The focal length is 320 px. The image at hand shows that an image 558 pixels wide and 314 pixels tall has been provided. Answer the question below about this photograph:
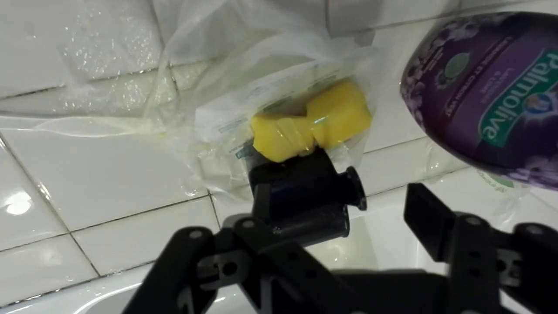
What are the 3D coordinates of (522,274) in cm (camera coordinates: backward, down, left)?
(-11.4, 4.1, -8.6)

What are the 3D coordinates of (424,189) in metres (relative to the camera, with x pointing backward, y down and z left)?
(-0.150, 0.014, -0.067)

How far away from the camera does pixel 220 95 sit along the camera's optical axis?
8.39 inches

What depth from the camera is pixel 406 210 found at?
16.4cm

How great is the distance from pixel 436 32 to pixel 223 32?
0.159 meters

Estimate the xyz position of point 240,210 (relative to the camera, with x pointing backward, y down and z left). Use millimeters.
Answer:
(-286, 47, 37)

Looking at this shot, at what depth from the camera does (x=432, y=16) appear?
0.240m

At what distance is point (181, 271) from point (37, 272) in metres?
0.244

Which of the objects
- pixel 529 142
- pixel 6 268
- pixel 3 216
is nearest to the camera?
pixel 529 142

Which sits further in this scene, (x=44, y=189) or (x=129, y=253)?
(x=129, y=253)

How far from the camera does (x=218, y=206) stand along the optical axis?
0.910 feet

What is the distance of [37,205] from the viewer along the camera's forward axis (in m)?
0.229

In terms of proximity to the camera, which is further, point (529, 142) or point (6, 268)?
point (6, 268)

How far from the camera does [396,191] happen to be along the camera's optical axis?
33.9cm

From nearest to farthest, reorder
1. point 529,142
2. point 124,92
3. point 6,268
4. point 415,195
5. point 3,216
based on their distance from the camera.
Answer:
point 415,195, point 529,142, point 124,92, point 3,216, point 6,268

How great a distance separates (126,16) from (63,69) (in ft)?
0.161

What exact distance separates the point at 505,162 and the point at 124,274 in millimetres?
306

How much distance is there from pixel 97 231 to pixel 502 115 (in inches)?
11.61

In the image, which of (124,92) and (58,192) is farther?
(58,192)

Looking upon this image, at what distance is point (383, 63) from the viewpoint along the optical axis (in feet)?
0.803

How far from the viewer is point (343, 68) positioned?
0.729ft

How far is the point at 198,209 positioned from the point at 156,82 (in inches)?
4.51

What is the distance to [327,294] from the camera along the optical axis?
0.252ft
